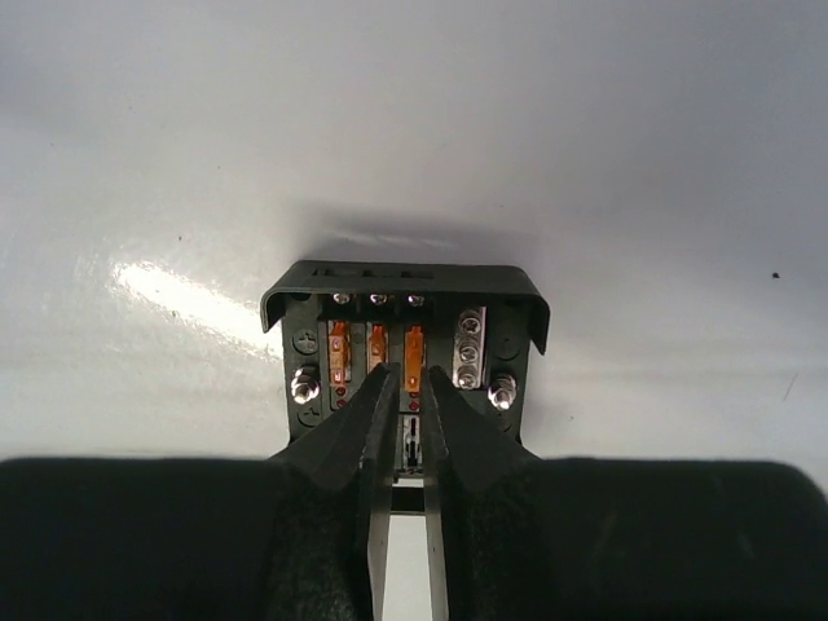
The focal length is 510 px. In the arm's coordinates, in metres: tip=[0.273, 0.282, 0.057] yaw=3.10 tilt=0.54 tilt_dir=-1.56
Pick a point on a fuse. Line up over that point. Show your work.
Fuse: pixel (338, 335)
Spot straight below the gripper: (401, 355)
Offset right in the image ~ -0.019 m
Offset up in the image ~ 0.006 m
Image right, in the arm's axes = (cos(yaw), sin(yaw)) = (cos(3.10), sin(3.10)) = (-0.999, 0.042)
Image up, in the arm's axes = (-sin(yaw), cos(yaw)) = (-0.042, -0.999)
Move = offset right * image right + offset up * image up = -0.019 * (-0.999, 0.042) + 0.006 * (-0.042, -0.999) = (0.019, -0.007) m
New position = tip + move = (0.273, 0.282) + (0.019, -0.007) = (0.292, 0.275) m
Length of the move = sqrt(0.019**2 + (-0.007)**2) = 0.02025 m
Already lined up (within 0.02 m)? 0.02025 >= 0.02, so no
